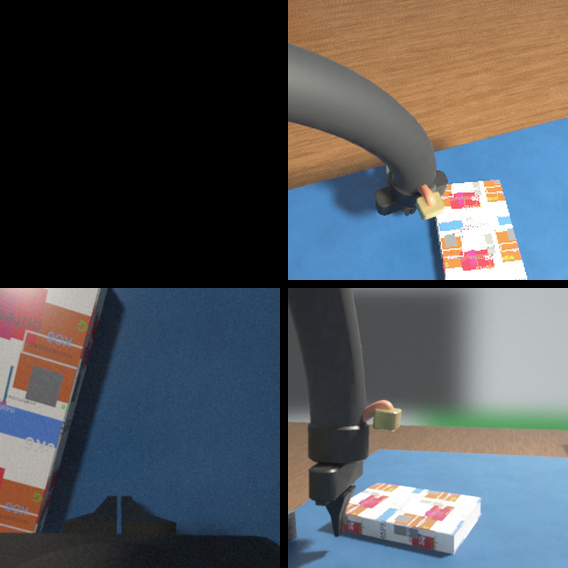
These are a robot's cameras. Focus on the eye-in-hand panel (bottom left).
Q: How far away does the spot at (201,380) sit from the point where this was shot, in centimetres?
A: 16.5 cm
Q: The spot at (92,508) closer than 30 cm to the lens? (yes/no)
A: yes
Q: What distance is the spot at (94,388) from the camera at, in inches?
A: 6.1 in
